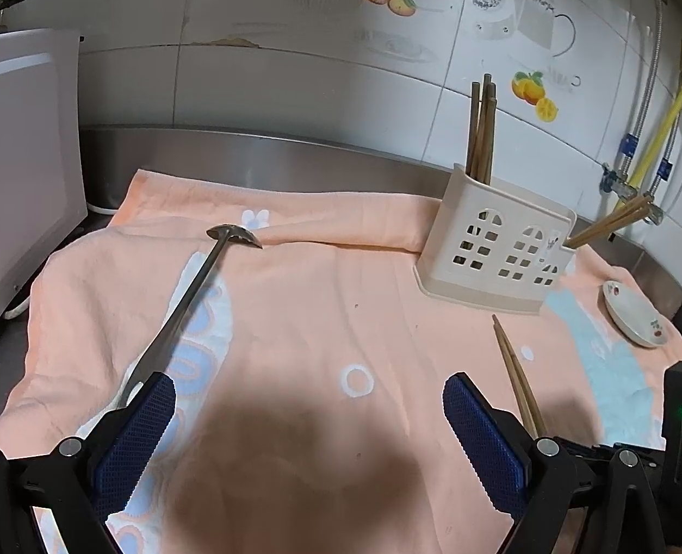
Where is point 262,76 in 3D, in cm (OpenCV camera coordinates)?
(-8.7, -23.7, 33.6)

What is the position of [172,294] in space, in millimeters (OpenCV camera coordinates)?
(-144, 15, 260)

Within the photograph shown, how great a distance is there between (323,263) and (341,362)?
0.434ft

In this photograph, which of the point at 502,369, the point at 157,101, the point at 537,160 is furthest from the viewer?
the point at 537,160

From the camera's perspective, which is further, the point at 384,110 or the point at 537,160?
the point at 537,160

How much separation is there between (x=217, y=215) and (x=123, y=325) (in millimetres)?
202

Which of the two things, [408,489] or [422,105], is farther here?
[422,105]

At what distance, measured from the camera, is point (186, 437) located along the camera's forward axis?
17.8 centimetres

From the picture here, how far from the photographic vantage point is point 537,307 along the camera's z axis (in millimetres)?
400

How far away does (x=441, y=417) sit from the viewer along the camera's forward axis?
0.791ft

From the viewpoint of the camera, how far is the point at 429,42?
327mm

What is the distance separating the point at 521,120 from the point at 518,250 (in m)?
0.215

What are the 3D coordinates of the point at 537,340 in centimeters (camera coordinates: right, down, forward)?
(24.5, 7.7, 35.9)

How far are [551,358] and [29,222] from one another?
1.902 ft

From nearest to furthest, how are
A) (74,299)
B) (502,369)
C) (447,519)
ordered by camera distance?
1. (447,519)
2. (74,299)
3. (502,369)

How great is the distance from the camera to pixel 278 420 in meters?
0.208

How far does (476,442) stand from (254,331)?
215mm

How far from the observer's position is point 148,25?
0.870ft

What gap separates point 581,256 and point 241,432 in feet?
2.046

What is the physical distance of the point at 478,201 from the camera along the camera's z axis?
30.8 centimetres

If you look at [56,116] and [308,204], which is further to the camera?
[308,204]

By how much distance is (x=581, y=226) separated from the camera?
48.5cm

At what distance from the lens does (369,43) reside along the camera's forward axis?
1.065 feet
